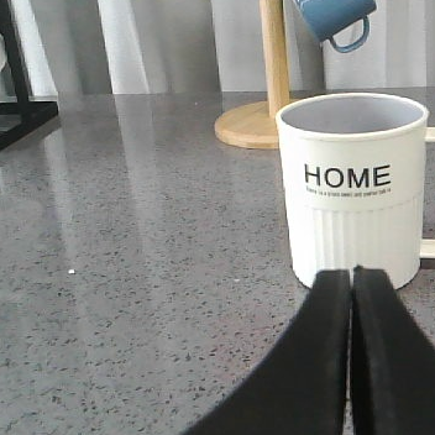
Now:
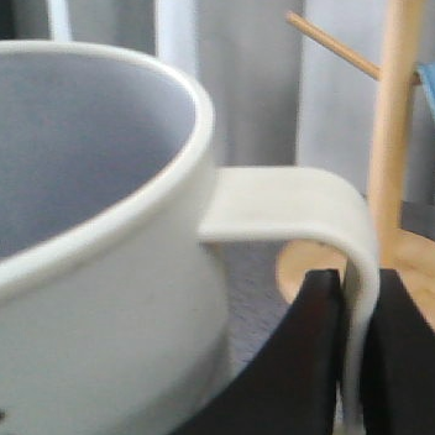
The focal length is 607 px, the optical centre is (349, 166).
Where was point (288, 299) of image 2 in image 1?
[230, 142]
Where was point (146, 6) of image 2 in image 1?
out of view
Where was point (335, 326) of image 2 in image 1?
on the gripper
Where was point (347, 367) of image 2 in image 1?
moved
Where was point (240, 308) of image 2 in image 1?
[200, 150]
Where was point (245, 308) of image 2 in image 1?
[204, 150]
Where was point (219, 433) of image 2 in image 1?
on the gripper
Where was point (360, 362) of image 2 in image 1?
on the gripper
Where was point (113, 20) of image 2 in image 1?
out of view
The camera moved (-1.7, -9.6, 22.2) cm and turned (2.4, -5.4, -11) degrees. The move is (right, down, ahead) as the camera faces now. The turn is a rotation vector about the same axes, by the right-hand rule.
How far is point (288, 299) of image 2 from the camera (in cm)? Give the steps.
Match in image 1: (230, 142)
Lens distortion: small
Corrected for the turn = (230, 142) rotated by (-2.4, 5.4, 11) degrees = (293, 151)
Shift in y = 151 - 299 = -148 px
Pixels from centre = 151 - 166 = -15 px
Depth = (focal length * move down - pixels from centre * move ahead) / shift = (607 * (-9.6) - (-15) * 22.2) / (-148) = (-5827.2 - (-333)) / (-148) = -5494.2 / (-148) = 37.1 cm
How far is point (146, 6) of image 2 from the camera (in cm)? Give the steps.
Match in image 1: out of view, so can't triangulate
Depth by eye ≈ 57.8 cm
